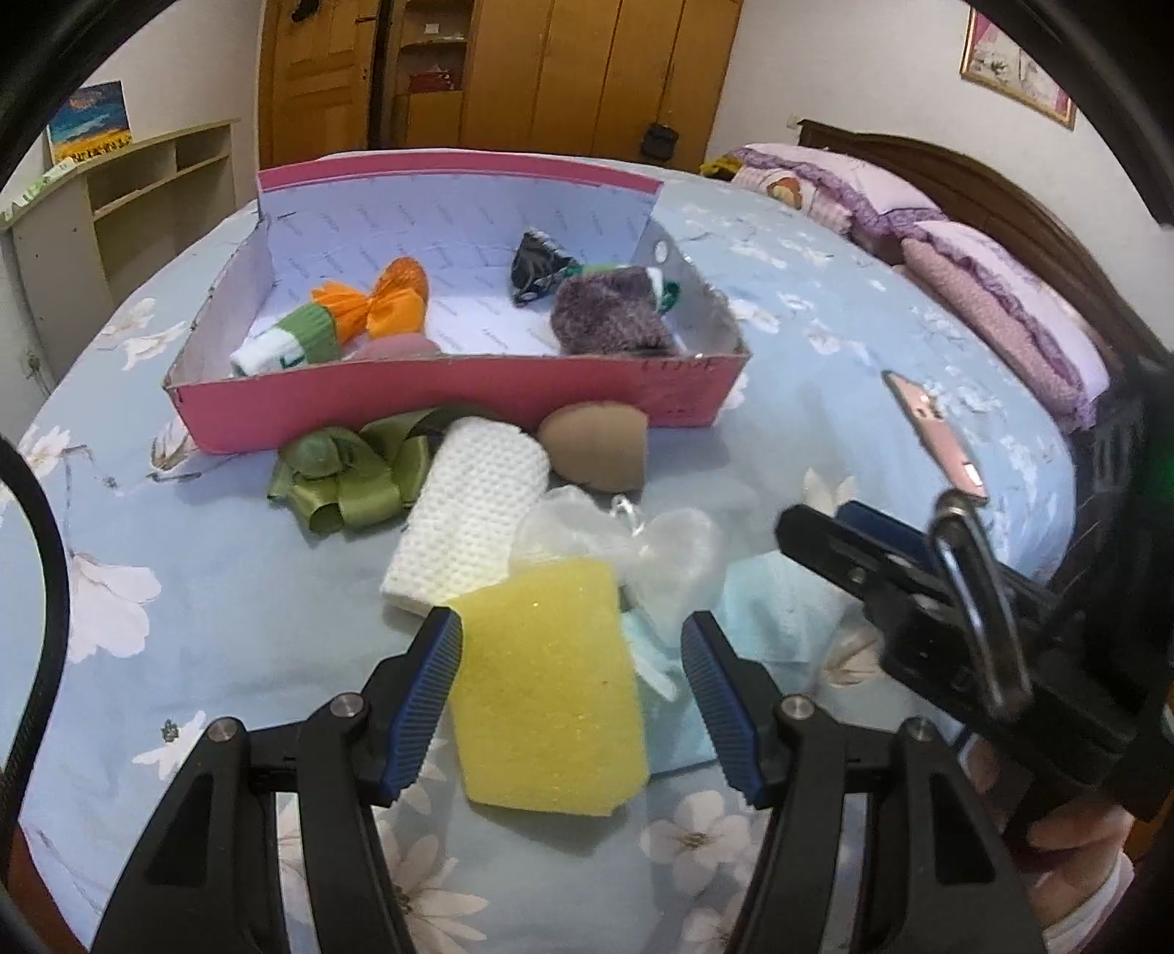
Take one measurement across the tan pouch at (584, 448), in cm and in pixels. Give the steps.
True span ≈ 4.3 cm
Endpoints: (544, 448), (647, 448)
Span in the image = 647 − 544 = 103 px
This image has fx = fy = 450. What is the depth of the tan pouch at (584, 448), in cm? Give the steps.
Depth = focal length × true span / span in the image = 450 × 4.3 / 103 = 18.8 cm
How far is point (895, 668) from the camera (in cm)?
8.0
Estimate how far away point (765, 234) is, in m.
0.68
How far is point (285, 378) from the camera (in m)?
0.14
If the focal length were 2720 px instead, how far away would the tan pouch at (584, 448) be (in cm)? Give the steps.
Depth = focal length × true span / span in the image = 2720 × 4.3 / 103 = 113.6 cm
